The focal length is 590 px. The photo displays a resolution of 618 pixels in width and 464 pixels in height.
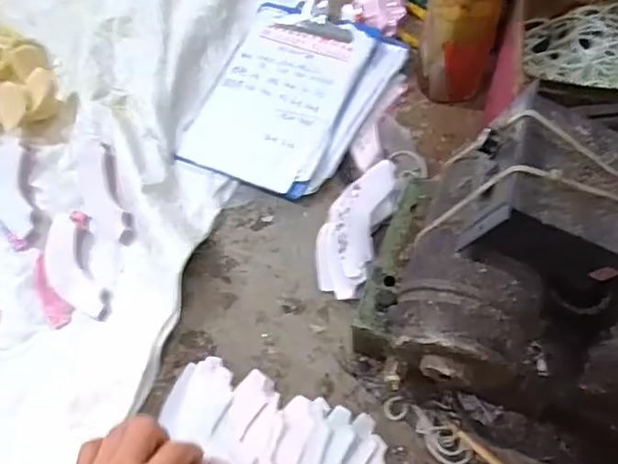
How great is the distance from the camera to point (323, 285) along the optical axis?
537 millimetres

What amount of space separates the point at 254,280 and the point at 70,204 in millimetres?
201

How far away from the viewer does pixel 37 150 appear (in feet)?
2.05

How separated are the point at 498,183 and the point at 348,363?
0.23 m

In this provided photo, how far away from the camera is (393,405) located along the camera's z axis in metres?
0.48

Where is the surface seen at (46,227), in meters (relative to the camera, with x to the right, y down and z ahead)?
(-0.256, -0.004, 0.575)

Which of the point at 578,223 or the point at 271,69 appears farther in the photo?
the point at 271,69

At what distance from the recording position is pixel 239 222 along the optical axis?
0.58m

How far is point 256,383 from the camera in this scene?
1.637ft

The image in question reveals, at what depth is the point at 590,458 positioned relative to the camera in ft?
1.45

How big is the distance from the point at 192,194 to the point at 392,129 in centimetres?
21.7

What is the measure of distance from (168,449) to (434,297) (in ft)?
0.69

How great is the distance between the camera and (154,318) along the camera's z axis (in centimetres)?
51.8

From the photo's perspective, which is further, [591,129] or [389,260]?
[389,260]

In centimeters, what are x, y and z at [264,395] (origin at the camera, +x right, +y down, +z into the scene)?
(-3.7, 13.8, 49.5)

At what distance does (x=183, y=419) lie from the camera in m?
0.48

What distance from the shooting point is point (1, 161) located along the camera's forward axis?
60.7cm

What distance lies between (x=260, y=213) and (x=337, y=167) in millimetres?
90

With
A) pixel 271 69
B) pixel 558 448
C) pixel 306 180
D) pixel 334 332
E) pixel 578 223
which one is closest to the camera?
pixel 578 223

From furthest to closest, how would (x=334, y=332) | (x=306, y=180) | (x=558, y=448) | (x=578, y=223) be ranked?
(x=306, y=180), (x=334, y=332), (x=558, y=448), (x=578, y=223)

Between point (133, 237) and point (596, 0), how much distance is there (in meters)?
0.48

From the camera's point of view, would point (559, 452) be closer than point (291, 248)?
Yes

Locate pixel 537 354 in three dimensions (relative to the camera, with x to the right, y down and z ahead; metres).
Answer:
(0.169, 0.091, 0.431)
